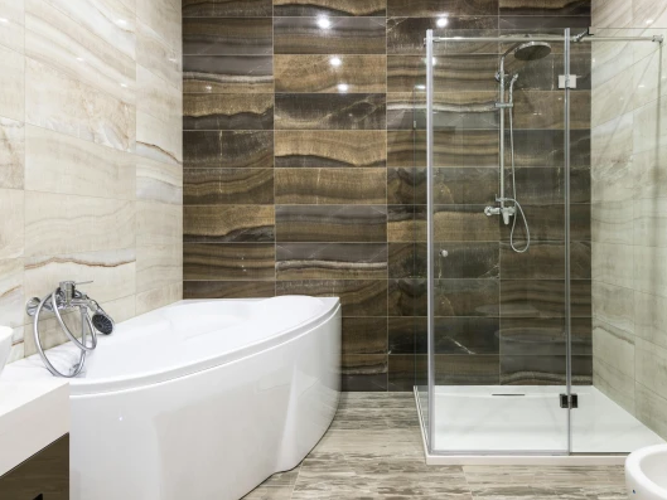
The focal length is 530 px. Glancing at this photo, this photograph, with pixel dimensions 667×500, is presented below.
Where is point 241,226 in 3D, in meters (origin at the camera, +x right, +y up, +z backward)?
(-0.58, 0.16, -3.44)

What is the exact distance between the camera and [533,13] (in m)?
3.17

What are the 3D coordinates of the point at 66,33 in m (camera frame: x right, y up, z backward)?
(-1.08, 0.89, -2.23)

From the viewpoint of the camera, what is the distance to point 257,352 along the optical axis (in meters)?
2.18

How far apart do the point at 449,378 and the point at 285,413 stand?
2.55ft

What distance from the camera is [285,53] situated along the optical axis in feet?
11.0

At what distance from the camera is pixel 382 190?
3.33m

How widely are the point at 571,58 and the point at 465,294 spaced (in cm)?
118

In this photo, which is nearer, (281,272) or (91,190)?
(91,190)

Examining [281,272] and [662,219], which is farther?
[281,272]

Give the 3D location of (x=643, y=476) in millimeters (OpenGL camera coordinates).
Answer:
(880, -644, -1439)

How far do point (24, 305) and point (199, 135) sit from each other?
1694 millimetres

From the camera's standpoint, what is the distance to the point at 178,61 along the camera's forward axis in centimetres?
335

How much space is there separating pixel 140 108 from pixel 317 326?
1487 millimetres

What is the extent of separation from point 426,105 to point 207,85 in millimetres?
1617

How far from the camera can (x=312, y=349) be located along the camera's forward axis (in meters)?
2.59

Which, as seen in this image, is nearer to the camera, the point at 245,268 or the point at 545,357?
the point at 545,357

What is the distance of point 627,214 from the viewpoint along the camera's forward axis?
2.32 metres

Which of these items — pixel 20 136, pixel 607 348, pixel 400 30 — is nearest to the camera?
pixel 20 136

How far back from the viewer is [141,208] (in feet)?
9.56

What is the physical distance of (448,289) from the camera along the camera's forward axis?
2458 mm

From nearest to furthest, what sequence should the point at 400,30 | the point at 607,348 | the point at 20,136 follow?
the point at 20,136 → the point at 607,348 → the point at 400,30

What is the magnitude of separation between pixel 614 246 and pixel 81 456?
2.26m
